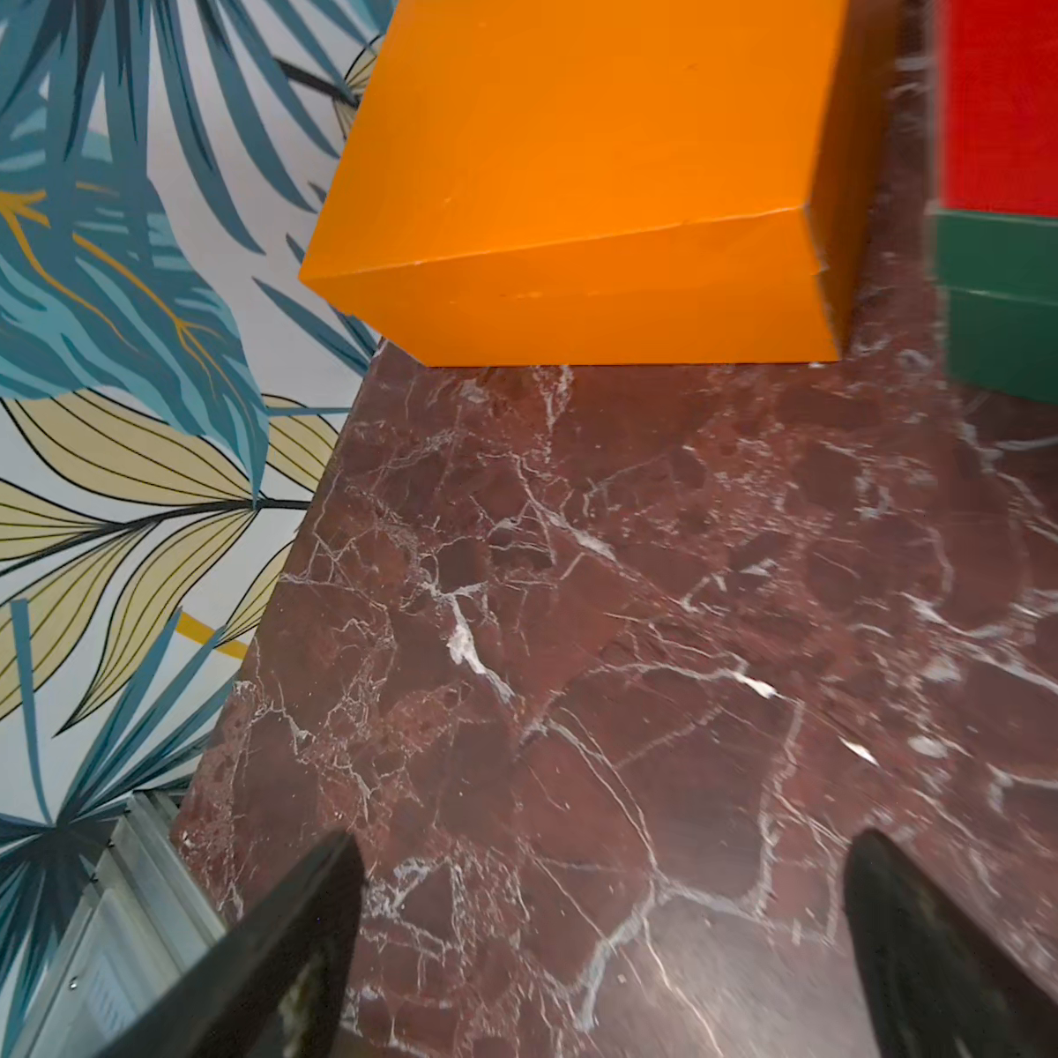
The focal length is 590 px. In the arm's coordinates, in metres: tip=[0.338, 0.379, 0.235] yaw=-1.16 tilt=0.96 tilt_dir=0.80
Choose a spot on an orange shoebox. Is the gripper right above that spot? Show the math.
Orange shoebox: pixel (609, 170)
Spot straight below the gripper: (826, 813)
Offset right in the image ≈ -0.042 m
Offset up in the image ≈ 0.262 m
Image right, in the arm's axes = (cos(yaw), sin(yaw)) = (cos(-1.16), sin(-1.16)) = (0.399, -0.917)
Image up, in the arm's axes = (-sin(yaw), cos(yaw)) = (0.917, 0.399)
Move = offset right * image right + offset up * image up = -0.042 * (0.399, -0.917) + 0.262 * (0.917, 0.399) = (0.223, 0.143) m
Target = tip + move = (0.338, 0.379) + (0.223, 0.143) = (0.561, 0.522) m
Length of the move = sqrt(0.223^2 + 0.143^2) = 0.265 m
Lined up (within 0.02 m)? 0.265 >= 0.02, so no
